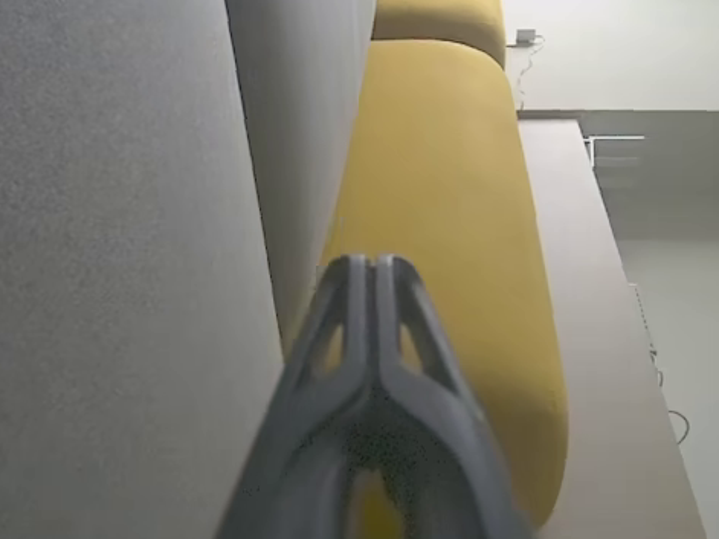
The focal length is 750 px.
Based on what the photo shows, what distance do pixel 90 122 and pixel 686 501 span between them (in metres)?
1.093

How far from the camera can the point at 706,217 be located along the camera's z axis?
1.978 m

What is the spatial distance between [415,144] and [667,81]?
3.657 ft

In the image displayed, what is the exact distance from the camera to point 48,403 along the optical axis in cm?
24.8

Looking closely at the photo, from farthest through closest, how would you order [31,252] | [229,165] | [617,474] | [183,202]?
[617,474], [229,165], [183,202], [31,252]

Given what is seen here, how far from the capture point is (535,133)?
6.168 feet

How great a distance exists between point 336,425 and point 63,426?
0.207 m

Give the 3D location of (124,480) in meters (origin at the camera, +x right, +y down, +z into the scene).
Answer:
(-0.093, 0.082, 0.308)

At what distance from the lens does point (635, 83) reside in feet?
6.512

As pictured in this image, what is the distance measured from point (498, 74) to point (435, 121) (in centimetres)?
33.0

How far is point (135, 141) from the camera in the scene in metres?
0.296

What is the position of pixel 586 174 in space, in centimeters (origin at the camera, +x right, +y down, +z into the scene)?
(53.9, -22.6, 175.0)

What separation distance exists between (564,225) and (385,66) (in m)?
0.520

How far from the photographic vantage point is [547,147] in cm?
184.1

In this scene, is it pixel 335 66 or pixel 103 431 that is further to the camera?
pixel 335 66

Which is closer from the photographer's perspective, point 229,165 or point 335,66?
point 229,165

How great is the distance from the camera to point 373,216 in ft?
3.525

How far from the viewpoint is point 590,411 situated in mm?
1242

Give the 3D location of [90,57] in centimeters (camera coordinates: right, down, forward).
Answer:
(-9.6, -7.5, 25.7)

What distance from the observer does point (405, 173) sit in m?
1.162

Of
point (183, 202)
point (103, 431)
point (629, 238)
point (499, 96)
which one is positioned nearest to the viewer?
point (103, 431)

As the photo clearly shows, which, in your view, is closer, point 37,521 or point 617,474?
point 37,521

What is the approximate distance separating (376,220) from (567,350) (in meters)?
0.482
